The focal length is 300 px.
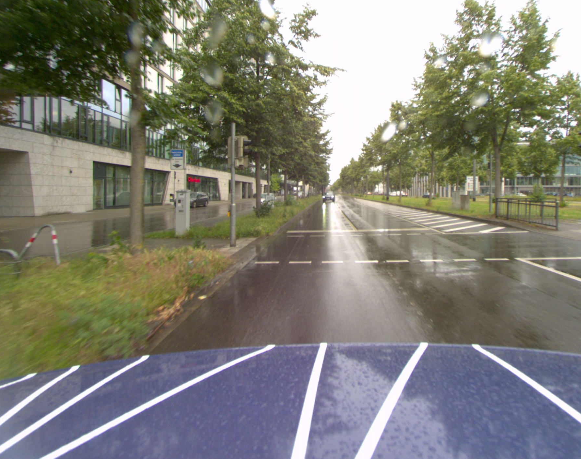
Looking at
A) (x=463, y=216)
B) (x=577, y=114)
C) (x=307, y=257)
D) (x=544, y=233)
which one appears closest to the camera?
(x=307, y=257)

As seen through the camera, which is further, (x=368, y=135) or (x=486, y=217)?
(x=368, y=135)

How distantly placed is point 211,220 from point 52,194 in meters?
9.95

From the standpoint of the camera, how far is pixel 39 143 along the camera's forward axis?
18.2 meters

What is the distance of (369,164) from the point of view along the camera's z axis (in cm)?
5132

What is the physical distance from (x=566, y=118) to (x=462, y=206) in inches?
551

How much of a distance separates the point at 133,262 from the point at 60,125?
19481mm

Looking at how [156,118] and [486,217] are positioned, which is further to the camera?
[486,217]

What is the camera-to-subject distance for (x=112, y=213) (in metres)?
22.3

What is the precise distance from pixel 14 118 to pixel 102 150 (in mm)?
4767

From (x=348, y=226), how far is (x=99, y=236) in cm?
972

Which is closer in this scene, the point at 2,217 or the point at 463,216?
the point at 463,216

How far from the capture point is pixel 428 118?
14.4 metres

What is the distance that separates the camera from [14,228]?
46.7 feet

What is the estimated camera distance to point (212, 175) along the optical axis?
1706 inches

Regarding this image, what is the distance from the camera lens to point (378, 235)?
9393 millimetres

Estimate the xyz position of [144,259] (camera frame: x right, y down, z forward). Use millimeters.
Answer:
(-2703, 534, 6120)

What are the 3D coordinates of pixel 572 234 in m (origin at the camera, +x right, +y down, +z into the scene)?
(8.33, 0.18, 7.89)

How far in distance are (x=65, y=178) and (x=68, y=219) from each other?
11.3 ft

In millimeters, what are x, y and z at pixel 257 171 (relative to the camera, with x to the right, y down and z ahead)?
(-1490, -2872, 14664)

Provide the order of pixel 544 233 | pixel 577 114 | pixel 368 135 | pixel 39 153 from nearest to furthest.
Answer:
1. pixel 544 233
2. pixel 39 153
3. pixel 577 114
4. pixel 368 135

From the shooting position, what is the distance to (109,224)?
15.9m

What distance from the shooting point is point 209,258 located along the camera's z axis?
21.8 ft
